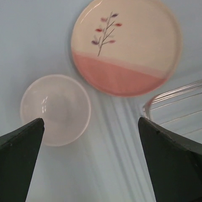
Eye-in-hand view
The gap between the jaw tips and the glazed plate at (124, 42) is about 22.5 centimeters.
